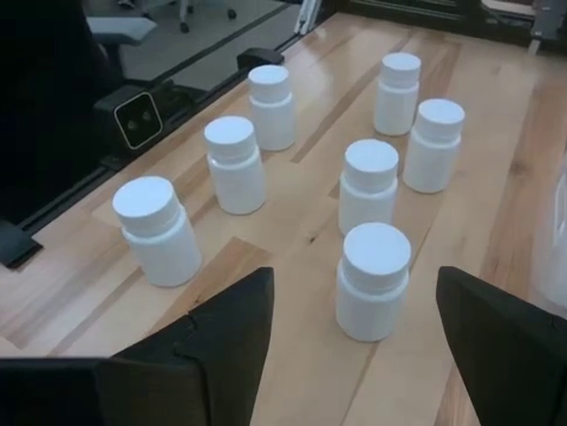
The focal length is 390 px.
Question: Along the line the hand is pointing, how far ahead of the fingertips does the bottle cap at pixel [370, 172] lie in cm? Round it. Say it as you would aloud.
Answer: fourteen centimetres

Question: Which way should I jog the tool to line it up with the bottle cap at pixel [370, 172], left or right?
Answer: right

